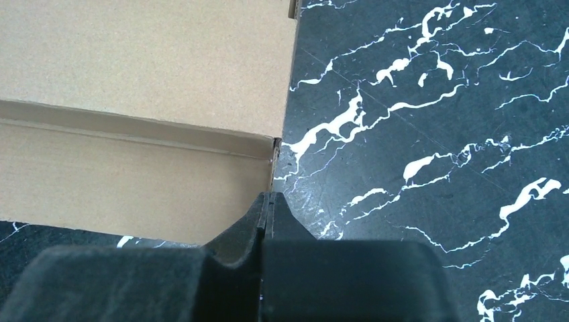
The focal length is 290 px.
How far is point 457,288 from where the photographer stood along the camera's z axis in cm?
19.2

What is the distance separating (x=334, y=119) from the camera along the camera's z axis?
20.2 cm

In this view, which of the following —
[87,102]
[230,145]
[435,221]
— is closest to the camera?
[87,102]

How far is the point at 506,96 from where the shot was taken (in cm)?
21.2

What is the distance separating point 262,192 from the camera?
142mm

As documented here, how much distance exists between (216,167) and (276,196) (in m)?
0.065

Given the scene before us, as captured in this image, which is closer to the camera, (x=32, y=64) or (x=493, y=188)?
(x=32, y=64)

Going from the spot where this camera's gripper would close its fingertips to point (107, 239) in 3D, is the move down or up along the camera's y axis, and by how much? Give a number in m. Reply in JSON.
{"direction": "down", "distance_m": 0.030}

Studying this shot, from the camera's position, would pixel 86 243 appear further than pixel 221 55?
Yes

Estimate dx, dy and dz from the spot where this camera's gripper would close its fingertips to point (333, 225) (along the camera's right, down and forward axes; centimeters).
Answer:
(4.0, 2.3, 4.3)

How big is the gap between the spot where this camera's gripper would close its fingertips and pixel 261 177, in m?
0.040

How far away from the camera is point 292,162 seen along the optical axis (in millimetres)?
196

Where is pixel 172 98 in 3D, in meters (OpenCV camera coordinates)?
(-0.052, -0.030, 0.133)

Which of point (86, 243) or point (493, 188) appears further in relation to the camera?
point (493, 188)

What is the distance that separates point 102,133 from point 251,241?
0.150 meters

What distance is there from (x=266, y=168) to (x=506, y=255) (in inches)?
6.89

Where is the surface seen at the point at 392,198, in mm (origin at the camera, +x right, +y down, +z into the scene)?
(73, 23, 197)

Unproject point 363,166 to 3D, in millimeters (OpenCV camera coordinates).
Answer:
(53, 2, 199)

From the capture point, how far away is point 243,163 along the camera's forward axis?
0.187 m

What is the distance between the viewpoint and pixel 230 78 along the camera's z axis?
0.135 metres

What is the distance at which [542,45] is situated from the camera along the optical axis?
21.9 cm

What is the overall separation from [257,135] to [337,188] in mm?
82

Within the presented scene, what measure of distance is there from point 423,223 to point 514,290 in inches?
3.01

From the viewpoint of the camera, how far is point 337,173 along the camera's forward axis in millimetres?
197

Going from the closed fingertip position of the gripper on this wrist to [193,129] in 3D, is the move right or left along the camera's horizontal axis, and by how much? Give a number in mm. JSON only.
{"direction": "left", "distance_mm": 38}

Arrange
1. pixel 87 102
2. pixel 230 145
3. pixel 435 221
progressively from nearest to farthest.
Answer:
pixel 87 102 → pixel 230 145 → pixel 435 221

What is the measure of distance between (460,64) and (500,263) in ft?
0.471
